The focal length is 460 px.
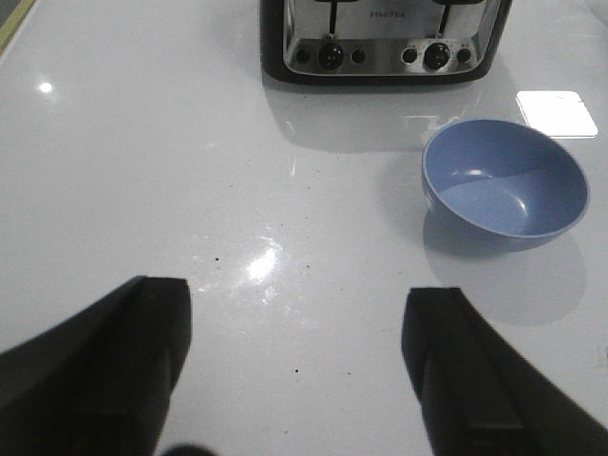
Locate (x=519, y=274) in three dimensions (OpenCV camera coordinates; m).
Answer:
(0.181, 0.057, 0.396)

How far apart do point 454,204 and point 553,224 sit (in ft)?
0.274

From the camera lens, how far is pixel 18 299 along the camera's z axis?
373 millimetres

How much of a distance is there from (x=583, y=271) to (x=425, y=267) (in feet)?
0.440

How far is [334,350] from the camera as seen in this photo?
13.83 inches

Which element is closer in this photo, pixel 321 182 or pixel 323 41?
pixel 321 182

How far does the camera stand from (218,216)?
1.404 feet

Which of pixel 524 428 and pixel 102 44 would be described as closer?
pixel 524 428

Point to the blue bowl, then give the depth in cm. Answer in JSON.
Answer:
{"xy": [503, 185], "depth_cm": 44.6}

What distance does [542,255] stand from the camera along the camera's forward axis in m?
0.409

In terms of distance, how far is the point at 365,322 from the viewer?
36.5 centimetres

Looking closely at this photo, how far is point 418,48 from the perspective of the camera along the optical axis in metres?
0.505

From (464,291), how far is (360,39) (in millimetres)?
281

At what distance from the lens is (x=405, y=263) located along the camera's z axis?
1.313 feet

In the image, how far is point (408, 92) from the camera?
546 mm

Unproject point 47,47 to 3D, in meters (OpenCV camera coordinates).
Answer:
(-0.321, -0.200, 0.588)

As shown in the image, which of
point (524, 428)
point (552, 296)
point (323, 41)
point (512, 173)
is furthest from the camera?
point (323, 41)

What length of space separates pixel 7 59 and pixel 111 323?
61.4 cm
